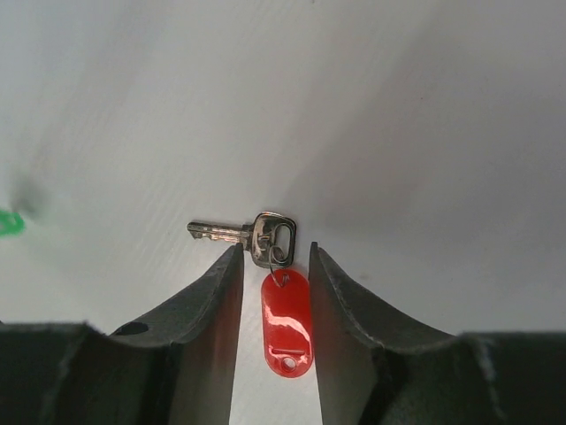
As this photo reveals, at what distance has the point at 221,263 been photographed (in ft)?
0.40

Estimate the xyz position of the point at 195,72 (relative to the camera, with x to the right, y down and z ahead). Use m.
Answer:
(-0.042, -0.066, 0.179)

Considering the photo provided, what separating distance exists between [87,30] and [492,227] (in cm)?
21.3

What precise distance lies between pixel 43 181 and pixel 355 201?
0.552 feet

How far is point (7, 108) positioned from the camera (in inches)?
8.30

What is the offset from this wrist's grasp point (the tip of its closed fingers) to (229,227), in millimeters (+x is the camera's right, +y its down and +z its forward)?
(-22, -10, 28)

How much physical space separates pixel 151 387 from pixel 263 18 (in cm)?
16.2

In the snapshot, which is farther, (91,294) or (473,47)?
(91,294)

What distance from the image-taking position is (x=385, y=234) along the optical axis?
16.0 centimetres

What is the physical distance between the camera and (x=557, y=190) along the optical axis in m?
0.14

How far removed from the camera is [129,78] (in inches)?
7.43

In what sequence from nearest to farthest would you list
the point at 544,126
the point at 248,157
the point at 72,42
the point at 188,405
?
the point at 188,405, the point at 544,126, the point at 248,157, the point at 72,42

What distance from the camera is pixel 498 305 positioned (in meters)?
0.15

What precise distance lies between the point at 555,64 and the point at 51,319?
26.6 cm

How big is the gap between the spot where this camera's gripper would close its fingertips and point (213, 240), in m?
0.04

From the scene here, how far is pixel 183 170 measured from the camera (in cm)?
18.3

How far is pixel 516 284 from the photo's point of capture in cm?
14.7

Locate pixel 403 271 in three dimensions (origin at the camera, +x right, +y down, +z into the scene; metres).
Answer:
(0.050, 0.024, 0.158)

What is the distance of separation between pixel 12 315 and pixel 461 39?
270mm

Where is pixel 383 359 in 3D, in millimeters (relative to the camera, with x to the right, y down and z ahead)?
(12, 18, 47)

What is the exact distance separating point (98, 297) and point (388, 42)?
187mm

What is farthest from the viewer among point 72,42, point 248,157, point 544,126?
point 72,42

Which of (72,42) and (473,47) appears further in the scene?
(72,42)

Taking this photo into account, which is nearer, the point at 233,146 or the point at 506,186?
the point at 506,186

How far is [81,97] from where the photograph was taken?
7.75 inches

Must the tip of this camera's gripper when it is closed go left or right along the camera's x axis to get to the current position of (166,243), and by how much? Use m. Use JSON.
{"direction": "left", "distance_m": 0.054}

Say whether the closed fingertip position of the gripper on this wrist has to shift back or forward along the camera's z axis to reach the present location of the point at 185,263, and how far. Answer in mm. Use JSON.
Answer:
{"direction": "forward", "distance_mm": 36}
